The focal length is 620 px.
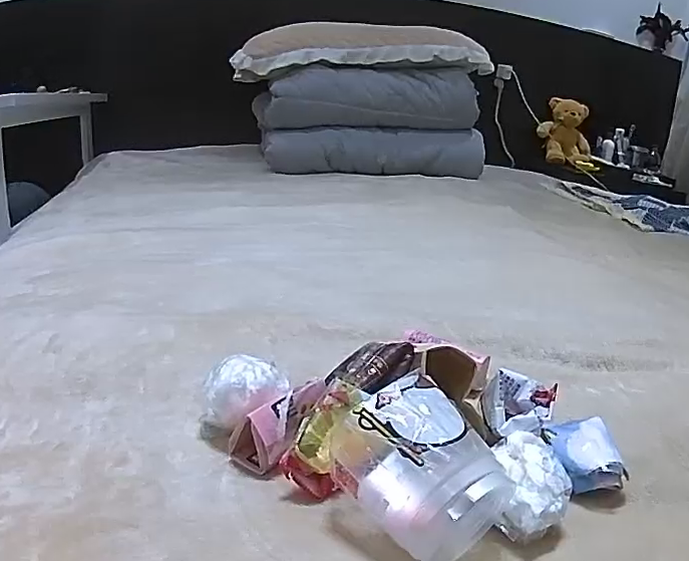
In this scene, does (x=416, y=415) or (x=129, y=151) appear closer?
(x=416, y=415)

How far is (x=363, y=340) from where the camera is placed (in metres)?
0.497

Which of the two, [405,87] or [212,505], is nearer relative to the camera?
[212,505]

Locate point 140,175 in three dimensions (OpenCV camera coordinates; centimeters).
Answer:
(-51.1, -27.9, 148.8)

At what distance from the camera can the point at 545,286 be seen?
0.676m

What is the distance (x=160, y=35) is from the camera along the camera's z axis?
1913 millimetres

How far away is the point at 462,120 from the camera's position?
1.692m

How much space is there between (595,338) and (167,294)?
40.3cm

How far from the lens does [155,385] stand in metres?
0.413

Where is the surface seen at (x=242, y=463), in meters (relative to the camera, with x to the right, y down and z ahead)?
(-0.060, 0.100, 0.339)

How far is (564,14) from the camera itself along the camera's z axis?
2.165m

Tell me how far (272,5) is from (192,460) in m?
1.925

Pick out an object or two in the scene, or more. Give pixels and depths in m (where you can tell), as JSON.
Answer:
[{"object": "pillow", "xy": [369, 106], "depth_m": 1.623}, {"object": "blue wrapper", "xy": [590, 448], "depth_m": 0.328}, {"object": "beige bed", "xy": [68, 523], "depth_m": 0.276}, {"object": "clear ball", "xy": [241, 384]}, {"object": "white wad", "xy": [535, 478], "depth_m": 0.288}, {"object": "clear plastic cup", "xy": [434, 488]}]

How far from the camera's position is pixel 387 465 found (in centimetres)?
26.5

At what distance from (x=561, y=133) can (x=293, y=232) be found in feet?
5.345

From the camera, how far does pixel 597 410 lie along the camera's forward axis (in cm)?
41.0

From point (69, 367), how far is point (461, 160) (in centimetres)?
142.4

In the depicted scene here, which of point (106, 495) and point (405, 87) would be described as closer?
point (106, 495)
